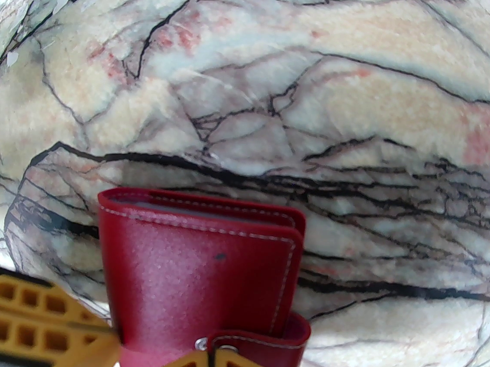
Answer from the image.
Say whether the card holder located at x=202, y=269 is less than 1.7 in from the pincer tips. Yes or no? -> yes
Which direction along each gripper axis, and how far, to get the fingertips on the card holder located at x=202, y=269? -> left 0.2 in, up 0.9 in and forward 0.4 in
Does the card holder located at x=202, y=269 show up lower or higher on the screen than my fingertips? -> higher
